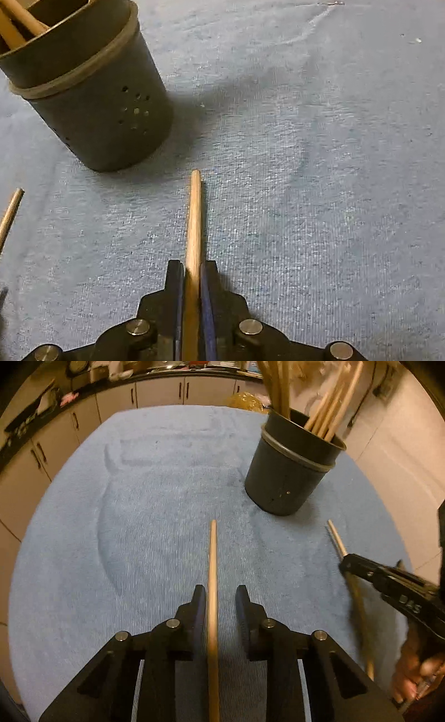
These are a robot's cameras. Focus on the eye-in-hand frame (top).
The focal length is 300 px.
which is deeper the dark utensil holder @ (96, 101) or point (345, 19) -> point (345, 19)
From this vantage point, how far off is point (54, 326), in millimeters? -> ~126 millimeters
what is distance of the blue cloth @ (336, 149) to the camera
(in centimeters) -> ~15.5 centimeters
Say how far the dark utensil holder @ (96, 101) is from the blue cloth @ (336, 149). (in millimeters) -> ~128 millimeters
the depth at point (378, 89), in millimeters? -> ~173 millimeters
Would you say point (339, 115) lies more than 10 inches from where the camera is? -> no
